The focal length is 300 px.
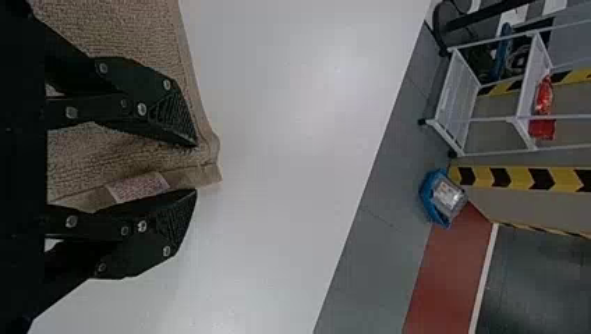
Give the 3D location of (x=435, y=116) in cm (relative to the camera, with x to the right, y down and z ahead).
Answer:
(77.2, -28.3, 171.9)

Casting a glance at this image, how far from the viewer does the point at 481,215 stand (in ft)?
7.450

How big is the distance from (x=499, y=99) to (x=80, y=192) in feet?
7.455

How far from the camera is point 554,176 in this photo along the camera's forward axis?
1.510 metres

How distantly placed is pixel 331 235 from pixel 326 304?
1.226 metres

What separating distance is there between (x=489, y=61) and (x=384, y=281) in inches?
70.28

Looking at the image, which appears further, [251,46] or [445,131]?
[445,131]

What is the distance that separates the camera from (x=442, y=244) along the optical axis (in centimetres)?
195.4

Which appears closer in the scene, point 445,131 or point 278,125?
point 278,125

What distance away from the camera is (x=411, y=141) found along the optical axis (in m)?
1.735

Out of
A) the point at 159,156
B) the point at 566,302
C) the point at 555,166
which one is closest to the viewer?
the point at 159,156

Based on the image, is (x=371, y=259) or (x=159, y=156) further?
(x=371, y=259)

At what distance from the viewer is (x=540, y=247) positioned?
3.079 meters

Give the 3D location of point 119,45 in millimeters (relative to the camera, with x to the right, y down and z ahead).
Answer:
(-110, -73, 182)

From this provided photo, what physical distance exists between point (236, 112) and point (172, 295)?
13.9 cm

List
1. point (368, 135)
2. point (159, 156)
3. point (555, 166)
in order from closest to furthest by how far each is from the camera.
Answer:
point (159, 156)
point (368, 135)
point (555, 166)

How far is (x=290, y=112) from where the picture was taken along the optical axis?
0.261 metres

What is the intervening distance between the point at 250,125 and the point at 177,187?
0.072 m

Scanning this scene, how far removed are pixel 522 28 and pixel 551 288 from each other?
2.894 meters

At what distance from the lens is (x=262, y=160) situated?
245 millimetres

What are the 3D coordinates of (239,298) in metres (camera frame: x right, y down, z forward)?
(-0.047, 0.103, 0.233)

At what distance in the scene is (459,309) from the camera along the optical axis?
2.098m

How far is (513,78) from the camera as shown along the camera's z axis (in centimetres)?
190.3
